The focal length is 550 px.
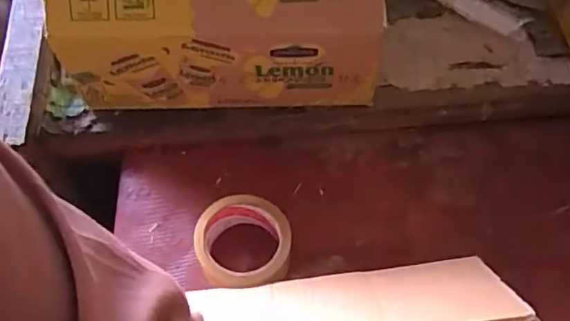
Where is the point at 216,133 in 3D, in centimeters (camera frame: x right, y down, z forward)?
(-8.1, -3.2, 65.9)

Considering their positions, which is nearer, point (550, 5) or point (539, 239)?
point (539, 239)

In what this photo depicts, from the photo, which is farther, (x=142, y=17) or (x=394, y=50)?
(x=394, y=50)

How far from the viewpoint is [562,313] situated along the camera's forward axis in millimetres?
565

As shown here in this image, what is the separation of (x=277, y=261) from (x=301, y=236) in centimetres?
6.8

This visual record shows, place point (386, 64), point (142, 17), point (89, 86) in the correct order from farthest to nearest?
point (386, 64) > point (89, 86) > point (142, 17)

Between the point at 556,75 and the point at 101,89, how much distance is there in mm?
541

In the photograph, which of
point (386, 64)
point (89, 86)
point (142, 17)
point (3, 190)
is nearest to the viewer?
point (3, 190)

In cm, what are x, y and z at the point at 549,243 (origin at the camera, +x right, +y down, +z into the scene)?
(29.7, 9.3, 62.0)

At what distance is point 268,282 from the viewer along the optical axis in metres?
0.548

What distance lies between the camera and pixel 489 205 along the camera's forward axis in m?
0.635

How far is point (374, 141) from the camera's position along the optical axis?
66.4cm

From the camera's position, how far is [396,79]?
684mm

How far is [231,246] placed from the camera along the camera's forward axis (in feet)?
2.015

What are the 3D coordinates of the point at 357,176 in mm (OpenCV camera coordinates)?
(86, 18, 652)

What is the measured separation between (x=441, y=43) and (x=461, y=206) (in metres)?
0.204

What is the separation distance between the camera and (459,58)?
2.247ft

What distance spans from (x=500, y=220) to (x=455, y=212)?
51 millimetres

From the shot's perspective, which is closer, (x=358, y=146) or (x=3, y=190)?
(x=3, y=190)

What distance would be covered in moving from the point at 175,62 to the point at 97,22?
0.280 feet

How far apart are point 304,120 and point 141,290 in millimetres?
412

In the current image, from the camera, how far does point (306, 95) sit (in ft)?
2.070

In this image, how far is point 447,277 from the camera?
1.705ft
